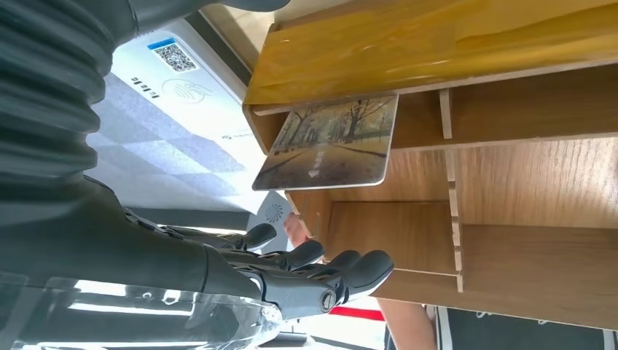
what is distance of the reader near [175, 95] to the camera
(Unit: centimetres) 23.7 cm
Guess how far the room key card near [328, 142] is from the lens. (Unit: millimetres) 130 mm
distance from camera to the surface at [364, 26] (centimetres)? 15.7 cm
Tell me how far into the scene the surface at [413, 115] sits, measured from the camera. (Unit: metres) 0.159 m
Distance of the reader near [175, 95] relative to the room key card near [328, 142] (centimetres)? 16.0 cm
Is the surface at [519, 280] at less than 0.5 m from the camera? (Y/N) Y
